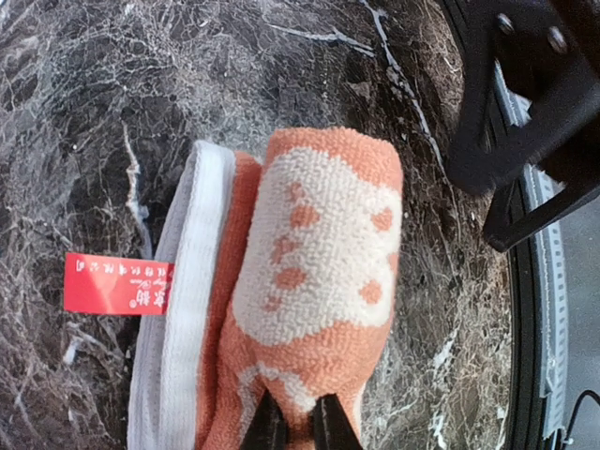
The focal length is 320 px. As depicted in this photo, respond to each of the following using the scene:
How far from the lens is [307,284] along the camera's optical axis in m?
0.07

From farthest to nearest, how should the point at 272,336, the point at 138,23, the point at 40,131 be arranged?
the point at 138,23
the point at 40,131
the point at 272,336

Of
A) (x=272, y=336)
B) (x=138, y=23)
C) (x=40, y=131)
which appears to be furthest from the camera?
(x=138, y=23)

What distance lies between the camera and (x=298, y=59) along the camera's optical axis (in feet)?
0.51

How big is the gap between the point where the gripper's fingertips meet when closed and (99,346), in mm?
71

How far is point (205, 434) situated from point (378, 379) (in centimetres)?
8.4

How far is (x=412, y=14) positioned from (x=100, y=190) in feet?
0.86

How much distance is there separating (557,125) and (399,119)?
111 mm

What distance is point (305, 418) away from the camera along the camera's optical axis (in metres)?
0.07

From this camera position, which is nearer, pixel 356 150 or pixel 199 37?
pixel 356 150

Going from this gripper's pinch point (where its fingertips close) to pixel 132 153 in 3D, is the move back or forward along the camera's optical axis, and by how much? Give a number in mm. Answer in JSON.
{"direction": "forward", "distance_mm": 19}

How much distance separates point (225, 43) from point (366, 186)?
11.2 cm

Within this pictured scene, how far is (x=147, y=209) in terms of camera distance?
110mm

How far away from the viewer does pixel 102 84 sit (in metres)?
0.11

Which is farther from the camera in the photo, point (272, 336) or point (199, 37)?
point (199, 37)

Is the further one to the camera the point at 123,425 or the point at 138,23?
the point at 138,23

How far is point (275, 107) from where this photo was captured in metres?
0.14

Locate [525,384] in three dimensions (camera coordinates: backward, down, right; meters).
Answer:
(-0.187, 0.126, 0.185)

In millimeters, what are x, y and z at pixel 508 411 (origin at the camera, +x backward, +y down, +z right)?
(-175, 138, 161)

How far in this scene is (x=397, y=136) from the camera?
17.1 cm

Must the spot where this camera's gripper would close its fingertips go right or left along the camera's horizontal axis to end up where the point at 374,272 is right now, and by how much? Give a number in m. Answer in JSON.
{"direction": "right", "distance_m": 0.018}

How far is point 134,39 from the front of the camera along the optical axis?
119 millimetres

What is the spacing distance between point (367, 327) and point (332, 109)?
116mm

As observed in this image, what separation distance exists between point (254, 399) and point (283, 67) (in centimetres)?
14.6

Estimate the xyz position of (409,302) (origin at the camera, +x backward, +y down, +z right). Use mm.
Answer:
(-151, 38, 58)

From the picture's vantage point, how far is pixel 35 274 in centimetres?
8.8

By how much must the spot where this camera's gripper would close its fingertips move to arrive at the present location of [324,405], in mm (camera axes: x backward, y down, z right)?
(20, -9, 6)
